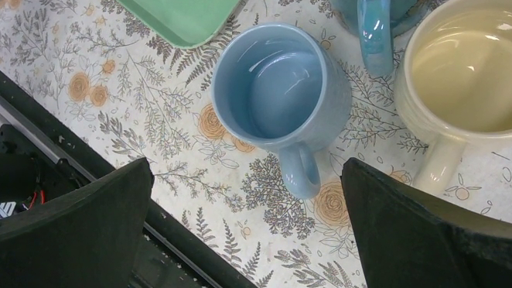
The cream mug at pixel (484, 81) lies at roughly 25.8 cm from the camera.
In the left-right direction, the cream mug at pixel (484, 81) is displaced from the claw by 18.6 cm to the right.
